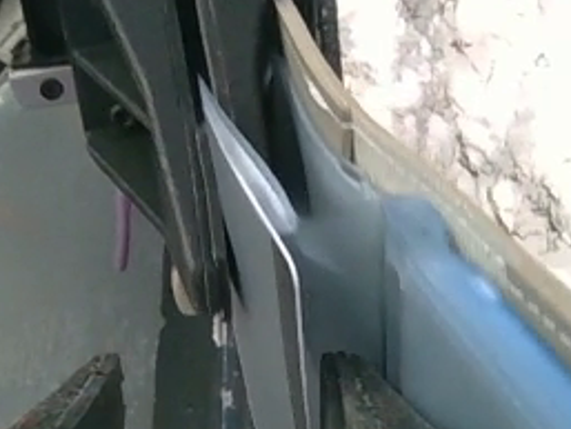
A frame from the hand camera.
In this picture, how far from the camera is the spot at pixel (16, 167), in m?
0.861 m

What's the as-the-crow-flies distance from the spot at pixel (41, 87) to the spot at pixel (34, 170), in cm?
62.8 cm

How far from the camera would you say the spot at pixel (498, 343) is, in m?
0.106 m

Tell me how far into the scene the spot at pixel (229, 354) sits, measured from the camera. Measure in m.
0.464 m

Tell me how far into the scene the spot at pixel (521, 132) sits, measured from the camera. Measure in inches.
15.1 in

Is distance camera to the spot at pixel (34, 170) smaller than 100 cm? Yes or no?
yes

